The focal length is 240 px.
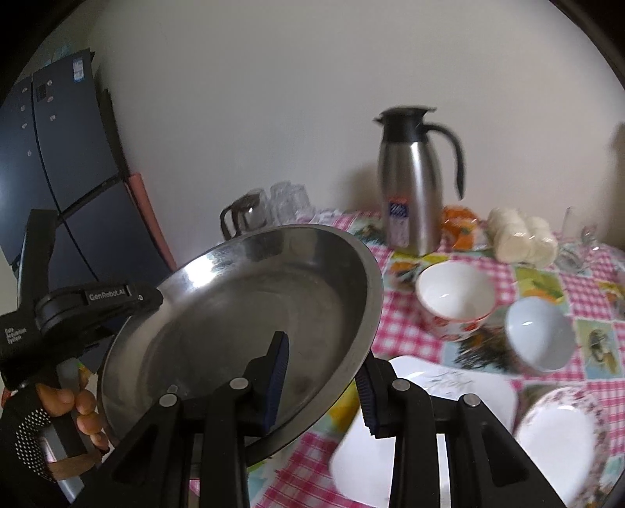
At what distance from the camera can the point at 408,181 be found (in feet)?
1.189

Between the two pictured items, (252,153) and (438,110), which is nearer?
(438,110)

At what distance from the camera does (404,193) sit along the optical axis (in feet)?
1.228

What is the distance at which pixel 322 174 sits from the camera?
2.130 ft

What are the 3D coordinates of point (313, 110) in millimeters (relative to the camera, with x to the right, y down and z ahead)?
(-7, -442, 535)

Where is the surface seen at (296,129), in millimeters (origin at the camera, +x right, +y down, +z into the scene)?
(-57, -415, 589)

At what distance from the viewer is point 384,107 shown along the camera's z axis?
0.457 metres

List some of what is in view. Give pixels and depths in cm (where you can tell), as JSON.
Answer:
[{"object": "strawberry-patterned bowl", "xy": [455, 296], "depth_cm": 31.6}, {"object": "floral-rimmed plate", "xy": [563, 437]}, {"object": "pale blue-white bowl", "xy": [538, 332]}, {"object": "white square plate", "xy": [485, 394], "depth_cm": 18.7}, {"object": "steel thermos jug", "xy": [413, 183], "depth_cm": 36.0}, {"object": "pink checked tablecloth", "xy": [406, 335], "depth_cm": 30.5}]

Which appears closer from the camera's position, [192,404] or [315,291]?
[192,404]

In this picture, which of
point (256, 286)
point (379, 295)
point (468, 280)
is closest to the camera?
point (379, 295)

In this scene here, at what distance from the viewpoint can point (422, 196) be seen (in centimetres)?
36.8

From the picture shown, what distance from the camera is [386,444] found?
194 millimetres

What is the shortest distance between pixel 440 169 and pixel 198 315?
43.4cm

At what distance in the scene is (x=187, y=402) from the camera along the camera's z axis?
6.8cm

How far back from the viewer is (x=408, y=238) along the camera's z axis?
0.420m

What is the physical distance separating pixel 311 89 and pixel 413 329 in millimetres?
612

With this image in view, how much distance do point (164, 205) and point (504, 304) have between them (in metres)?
1.479

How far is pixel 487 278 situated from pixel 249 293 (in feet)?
0.969
